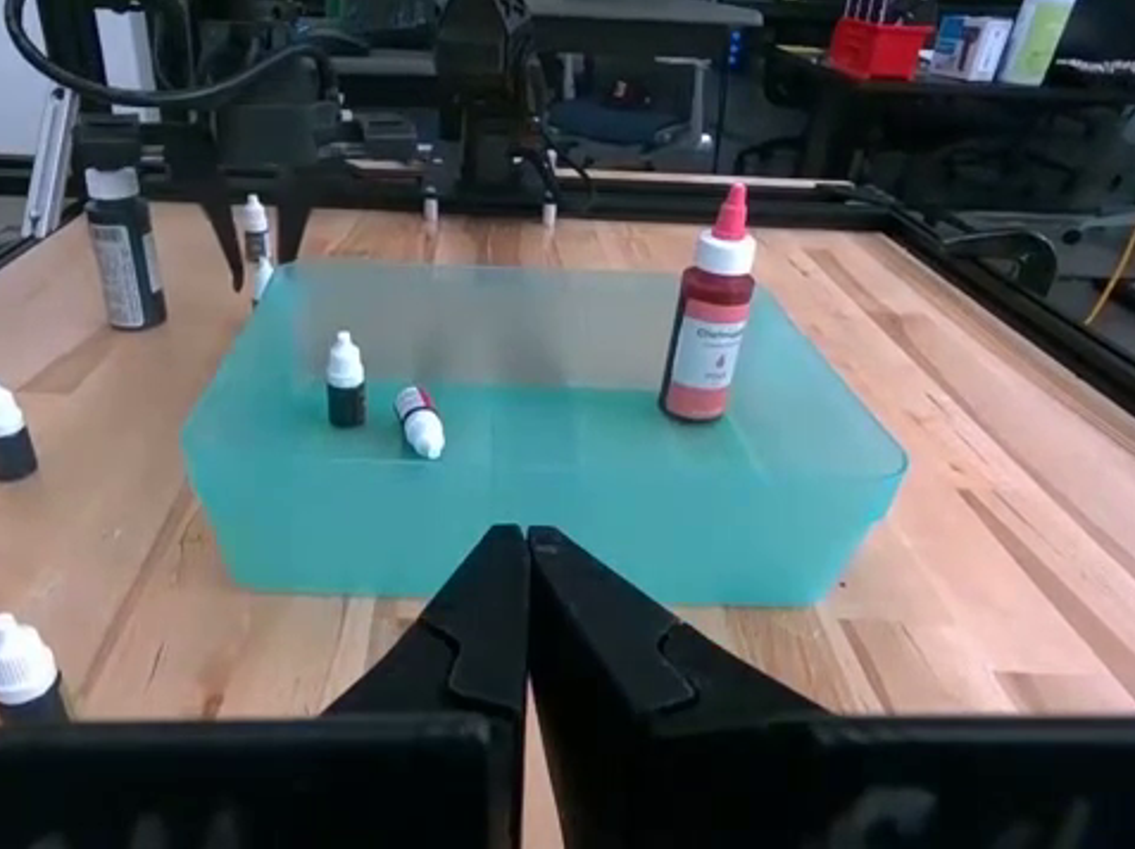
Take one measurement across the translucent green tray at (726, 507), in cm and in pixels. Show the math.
Actual size ≈ 24.9 cm
Edge pixels: (186, 423), (895, 443)
Size in the image = √((895 − 186)² + (443 − 423)²) = 709 px
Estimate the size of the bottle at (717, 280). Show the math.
Actual size ≈ 11.8 cm
Edge pixels: (690, 419), (737, 184)
Size in the image = √((737 − 690)² + (419 − 184)²) = 240 px
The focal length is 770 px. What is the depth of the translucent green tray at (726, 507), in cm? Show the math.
Distance from the camera = focal length × actual size ÷ size in the image = 770 × 24.9 ÷ 709 = 27.0 cm
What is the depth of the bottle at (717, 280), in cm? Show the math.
Distance from the camera = focal length × actual size ÷ size in the image = 770 × 11.8 ÷ 240 = 37.9 cm
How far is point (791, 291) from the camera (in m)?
0.576
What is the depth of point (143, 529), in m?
0.325
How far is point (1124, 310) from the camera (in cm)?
274.7
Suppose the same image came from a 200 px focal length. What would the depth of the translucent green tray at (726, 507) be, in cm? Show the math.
Distance from the camera = focal length × actual size ÷ size in the image = 200 × 24.9 ÷ 709 = 7.0 cm
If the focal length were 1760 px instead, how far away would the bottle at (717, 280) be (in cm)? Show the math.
Distance from the camera = focal length × actual size ÷ size in the image = 1760 × 11.8 ÷ 240 = 86.5 cm
